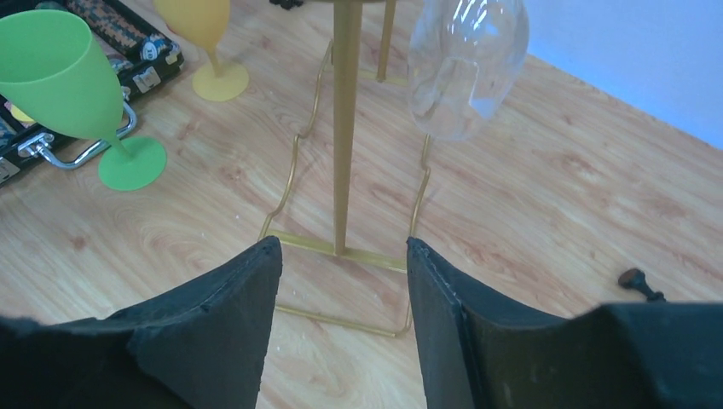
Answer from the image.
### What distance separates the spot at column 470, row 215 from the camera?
approximately 423 mm

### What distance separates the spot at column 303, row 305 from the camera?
approximately 364 mm

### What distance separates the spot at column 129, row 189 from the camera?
approximately 406 mm

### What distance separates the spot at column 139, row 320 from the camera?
approximately 68 mm

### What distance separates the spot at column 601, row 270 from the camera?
approximately 402 mm

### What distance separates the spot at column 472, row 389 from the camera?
approximately 64 mm

